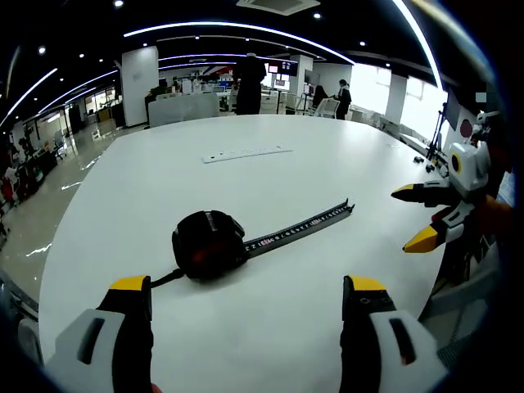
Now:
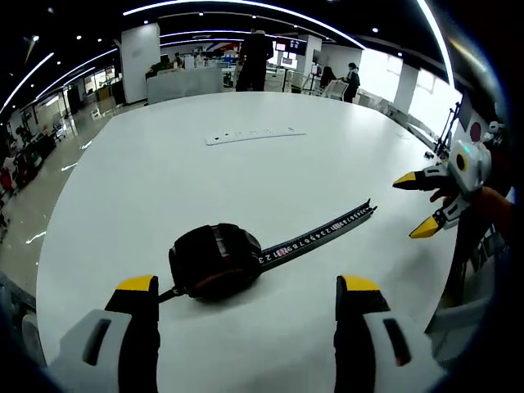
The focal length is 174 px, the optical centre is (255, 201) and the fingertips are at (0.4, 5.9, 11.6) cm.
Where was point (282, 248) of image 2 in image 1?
[265, 239]
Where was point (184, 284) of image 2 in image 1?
[183, 264]
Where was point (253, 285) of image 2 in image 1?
[241, 268]
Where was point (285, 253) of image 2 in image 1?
[268, 243]
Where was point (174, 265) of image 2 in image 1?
[177, 243]
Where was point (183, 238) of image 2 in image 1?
[184, 221]
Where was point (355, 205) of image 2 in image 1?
[334, 204]
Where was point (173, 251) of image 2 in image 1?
[176, 232]
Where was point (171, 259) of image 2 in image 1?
[174, 239]
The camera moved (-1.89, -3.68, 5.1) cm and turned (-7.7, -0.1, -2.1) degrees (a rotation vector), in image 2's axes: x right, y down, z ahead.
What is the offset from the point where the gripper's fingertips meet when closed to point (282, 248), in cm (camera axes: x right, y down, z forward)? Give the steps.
In image 1: (265, 239)
Lens distortion: small
Without the rotation = (265, 239) rotated by (7.7, 0.1, 2.1) degrees = (264, 215)
Parallax in y = 215 - 248 = -33 px
Pixels from centre = 215 - 201 = 14 px
Depth = (focal length · move down - pixels from centre · move ahead) / parallax = (174 · (-3.68) - 14 · 5.1) / (-33) = (-640.32 - 71.4) / (-33) = -711.72 / (-33) = 21.6 cm
Right of the camera ≈ 3.4 cm
Down from the camera ≈ 6.1 cm
Offset = (right, down, depth) - fingertips = (3.4, 6.1, 21.6) - (0.4, 5.9, 11.6) = (3.0, 0.2, 10.0) cm
Between the fingers? no
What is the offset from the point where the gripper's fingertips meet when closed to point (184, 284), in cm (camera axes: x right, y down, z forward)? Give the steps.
In image 1: (183, 264)
Lens distortion: too large to triangulate
Estimated depth ≈ 12.6 cm
Right of the camera ≈ -6.0 cm
Down from the camera ≈ 7.0 cm
Offset = (right, down, depth) - fingertips = (-6.0, 7.0, 12.6) - (0.4, 5.9, 11.6) = (-6.4, 1.1, 1.0) cm
Between the fingers? no
